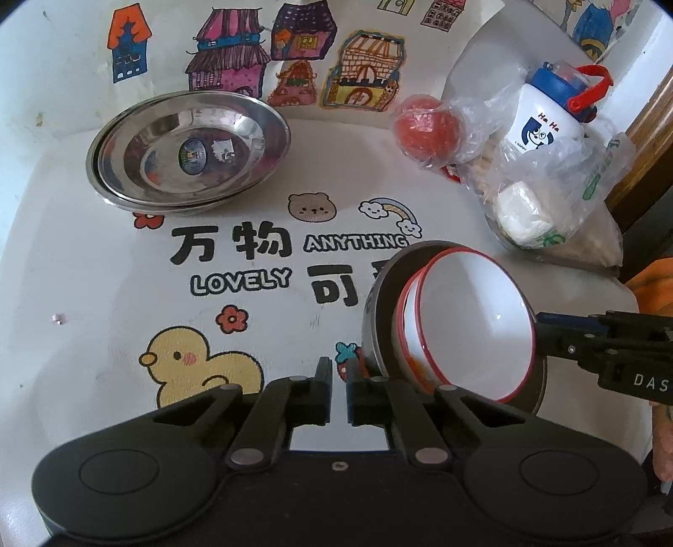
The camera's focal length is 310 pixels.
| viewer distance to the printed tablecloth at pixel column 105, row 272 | 16.6 centimeters |
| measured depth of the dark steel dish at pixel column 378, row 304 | 14.9 centimeters |
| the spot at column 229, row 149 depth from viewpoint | 23.7 centimeters |
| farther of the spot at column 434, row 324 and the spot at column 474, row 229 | the spot at column 474, row 229 |
